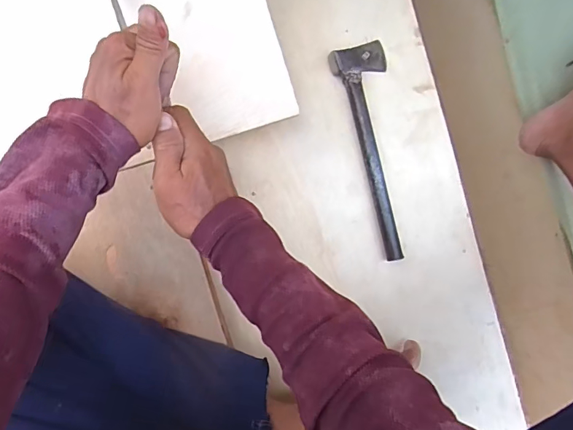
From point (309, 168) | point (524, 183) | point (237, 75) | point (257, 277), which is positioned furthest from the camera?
point (524, 183)

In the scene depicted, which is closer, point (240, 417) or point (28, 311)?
point (28, 311)

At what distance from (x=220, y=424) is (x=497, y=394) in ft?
1.29

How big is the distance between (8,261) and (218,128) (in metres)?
0.26

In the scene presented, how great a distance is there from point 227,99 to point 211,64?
41 millimetres

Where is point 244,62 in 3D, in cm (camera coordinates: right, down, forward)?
(-4.6, -16.6, 47.5)

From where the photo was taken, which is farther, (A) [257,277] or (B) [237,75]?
(B) [237,75]

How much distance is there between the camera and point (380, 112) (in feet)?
1.87

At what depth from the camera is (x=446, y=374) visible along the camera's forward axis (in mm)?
577

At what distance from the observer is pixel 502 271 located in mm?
814

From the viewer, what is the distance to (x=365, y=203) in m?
0.56

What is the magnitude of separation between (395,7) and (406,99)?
0.12 metres

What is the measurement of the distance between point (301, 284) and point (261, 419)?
0.19 meters

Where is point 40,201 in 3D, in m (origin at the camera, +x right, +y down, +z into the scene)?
(-0.161, -0.009, 0.283)

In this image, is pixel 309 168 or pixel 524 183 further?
pixel 524 183

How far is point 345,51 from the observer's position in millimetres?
549

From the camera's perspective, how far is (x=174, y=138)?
347 mm

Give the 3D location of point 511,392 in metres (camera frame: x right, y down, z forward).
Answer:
(0.303, 0.240, 0.589)

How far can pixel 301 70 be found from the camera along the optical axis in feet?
1.84

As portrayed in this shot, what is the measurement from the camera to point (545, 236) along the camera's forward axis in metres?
0.67

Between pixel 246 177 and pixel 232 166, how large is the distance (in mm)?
22

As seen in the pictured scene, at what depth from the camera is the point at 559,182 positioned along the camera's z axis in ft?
2.01

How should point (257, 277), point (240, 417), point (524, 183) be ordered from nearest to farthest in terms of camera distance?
1. point (257, 277)
2. point (240, 417)
3. point (524, 183)
